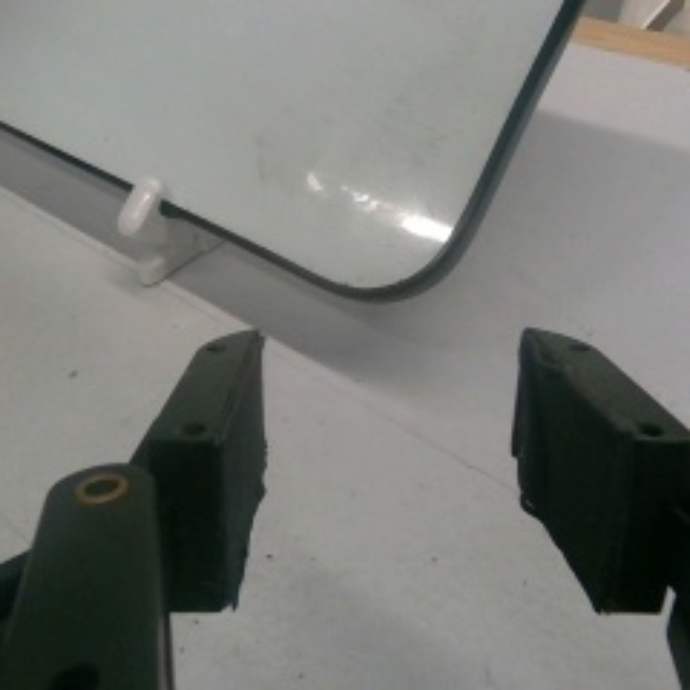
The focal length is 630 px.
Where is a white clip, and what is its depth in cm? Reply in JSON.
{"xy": [168, 242], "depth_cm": 23.6}
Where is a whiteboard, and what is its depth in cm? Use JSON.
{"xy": [320, 119], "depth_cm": 20.1}
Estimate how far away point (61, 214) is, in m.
0.275
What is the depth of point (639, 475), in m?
0.071
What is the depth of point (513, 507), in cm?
17.3
